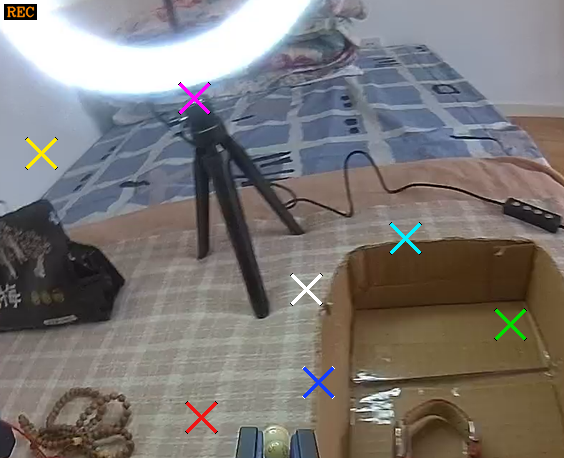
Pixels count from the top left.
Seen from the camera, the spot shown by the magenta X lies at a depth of 36.6 centimeters.
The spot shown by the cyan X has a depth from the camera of 44.7 centimeters.
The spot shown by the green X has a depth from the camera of 31.3 centimeters.
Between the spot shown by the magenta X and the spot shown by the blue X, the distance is 25.7 centimeters.
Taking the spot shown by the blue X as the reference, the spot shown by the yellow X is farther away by 70.9 centimeters.
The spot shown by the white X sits 41.2 centimeters from the camera.
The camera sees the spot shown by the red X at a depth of 30.9 centimeters.
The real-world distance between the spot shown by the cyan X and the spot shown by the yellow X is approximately 89.2 centimeters.
